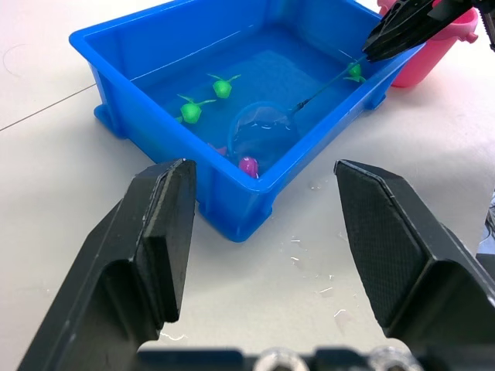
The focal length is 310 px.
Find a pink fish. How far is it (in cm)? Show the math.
Pixel: (247, 165)
Edge pixels: (240, 159), (257, 171)
Apparent span = √((257 − 240)² + (171 − 159)²) = 21 px
Actual span ≈ 1.7 cm
Depth = focal length × actual span ÷ apparent span = 310 × 1.7 ÷ 21 = 25.1 cm
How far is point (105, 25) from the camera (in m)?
0.220
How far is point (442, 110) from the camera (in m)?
0.391
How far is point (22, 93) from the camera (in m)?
0.277
